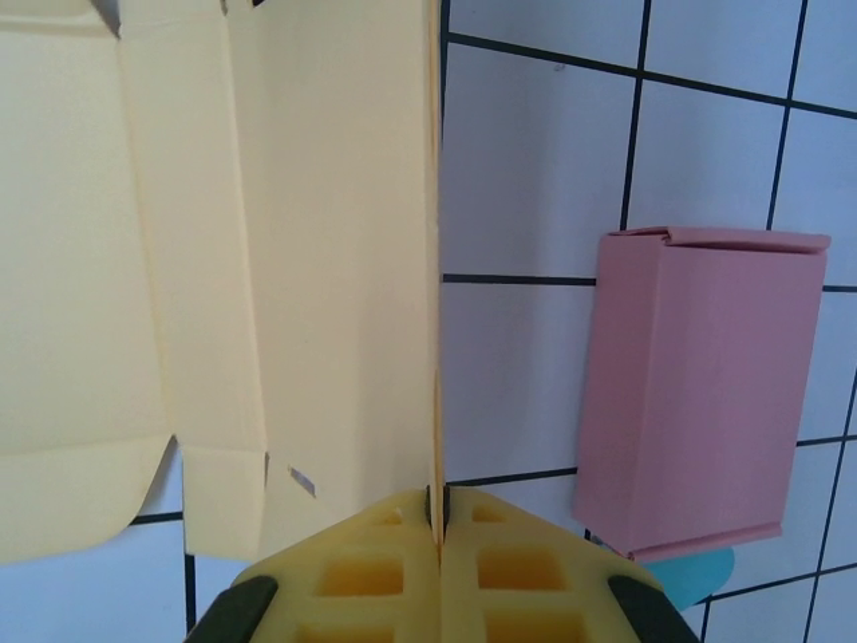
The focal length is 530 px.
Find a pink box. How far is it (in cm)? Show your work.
Position in the image: (706, 314)
Edges: (681, 554), (716, 229)
Size in the image = √((716 - 681)² + (554 - 229)²) = 327 px
Physical size ≈ 15.5 cm
Depth = focal length · physical size / size in the image = 530 · 15.5 / 327 = 25.1 cm
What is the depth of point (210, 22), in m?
0.179
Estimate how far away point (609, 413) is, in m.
0.253
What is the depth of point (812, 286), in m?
0.254
